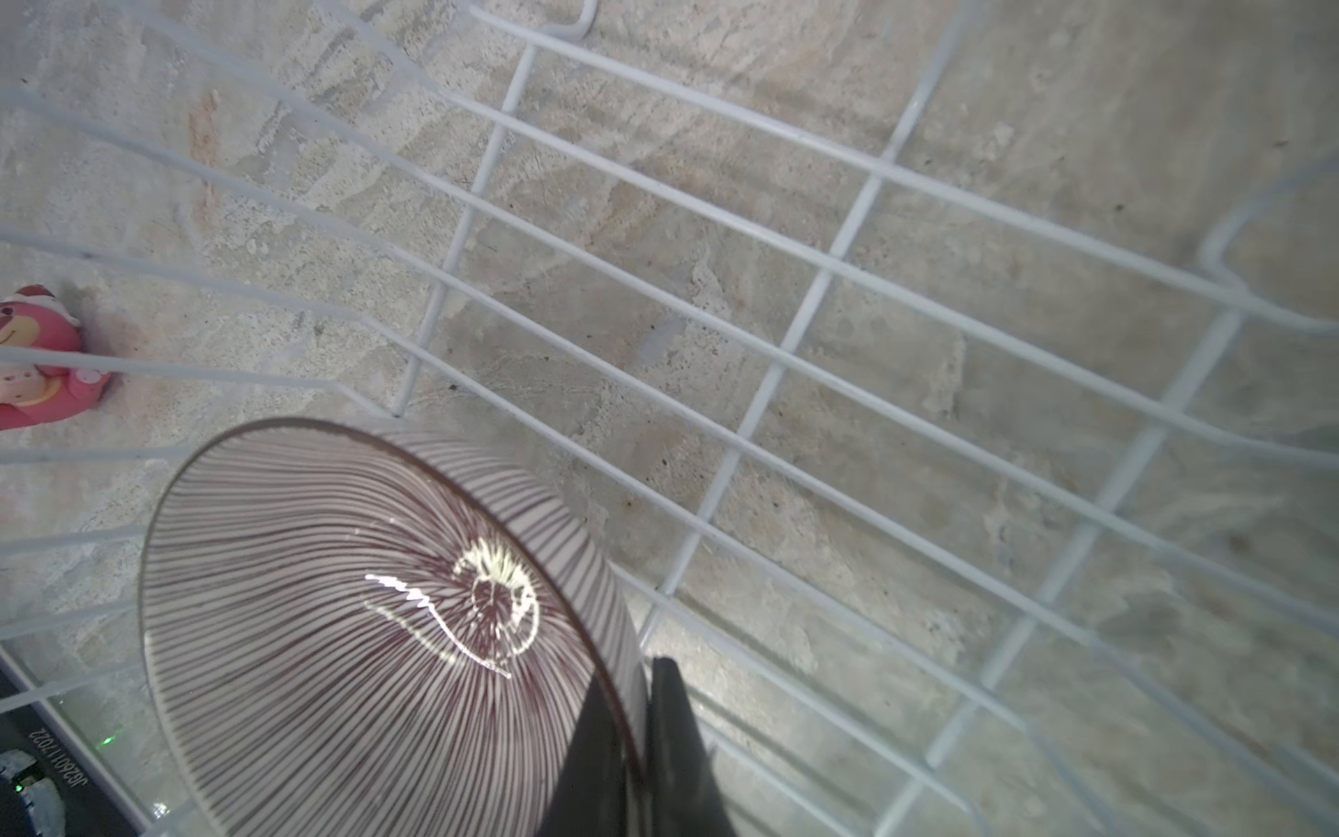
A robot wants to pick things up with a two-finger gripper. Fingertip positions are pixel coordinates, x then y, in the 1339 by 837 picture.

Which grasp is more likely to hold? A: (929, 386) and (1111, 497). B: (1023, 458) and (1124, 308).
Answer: B

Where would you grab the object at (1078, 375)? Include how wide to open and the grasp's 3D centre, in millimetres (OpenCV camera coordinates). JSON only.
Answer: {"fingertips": [[1026, 421], [1096, 338]], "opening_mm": 26, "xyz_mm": [116, -10, 127]}

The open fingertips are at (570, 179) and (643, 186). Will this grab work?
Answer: No

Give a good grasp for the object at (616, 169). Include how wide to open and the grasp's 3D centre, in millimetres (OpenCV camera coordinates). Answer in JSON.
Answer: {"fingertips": [[589, 221], [623, 141]], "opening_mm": 26, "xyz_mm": [-9, -74, 156]}

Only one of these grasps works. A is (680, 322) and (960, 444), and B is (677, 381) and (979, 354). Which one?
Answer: A

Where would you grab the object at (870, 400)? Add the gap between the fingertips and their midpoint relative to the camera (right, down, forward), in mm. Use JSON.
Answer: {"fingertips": [[792, 414], [834, 333]], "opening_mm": 26, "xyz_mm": [55, -13, 144]}

